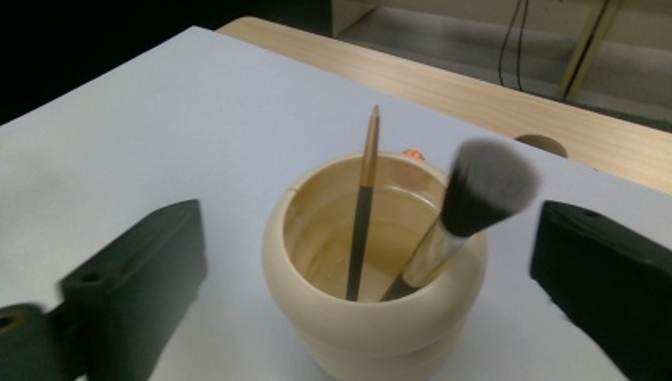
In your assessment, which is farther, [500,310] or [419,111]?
[419,111]

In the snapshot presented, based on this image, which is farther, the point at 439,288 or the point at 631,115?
the point at 631,115

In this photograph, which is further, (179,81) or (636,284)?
(179,81)

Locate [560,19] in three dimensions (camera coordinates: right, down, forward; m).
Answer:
(0.765, -0.577, 1.163)

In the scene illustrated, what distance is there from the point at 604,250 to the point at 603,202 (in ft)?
0.777

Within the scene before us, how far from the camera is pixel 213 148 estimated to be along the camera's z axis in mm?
355

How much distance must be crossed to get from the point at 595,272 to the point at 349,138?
0.276 m

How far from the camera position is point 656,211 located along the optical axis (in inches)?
9.74

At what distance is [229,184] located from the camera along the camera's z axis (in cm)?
31.8

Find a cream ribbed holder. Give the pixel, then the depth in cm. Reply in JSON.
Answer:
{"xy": [373, 326], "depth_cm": 12.8}

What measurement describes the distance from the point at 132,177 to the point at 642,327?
0.382 meters

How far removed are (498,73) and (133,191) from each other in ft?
4.946

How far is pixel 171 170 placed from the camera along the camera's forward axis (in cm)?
34.1

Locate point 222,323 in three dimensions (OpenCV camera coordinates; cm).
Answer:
(-7.6, 9.1, 23.3)

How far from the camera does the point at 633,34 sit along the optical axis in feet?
3.531

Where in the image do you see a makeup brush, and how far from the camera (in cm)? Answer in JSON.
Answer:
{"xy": [479, 191], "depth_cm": 7.9}

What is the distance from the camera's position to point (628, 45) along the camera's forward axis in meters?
1.102

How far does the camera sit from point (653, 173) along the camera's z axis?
0.289 m

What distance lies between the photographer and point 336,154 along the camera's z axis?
1.071 feet

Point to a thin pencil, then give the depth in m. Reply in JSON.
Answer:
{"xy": [365, 197], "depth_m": 0.174}
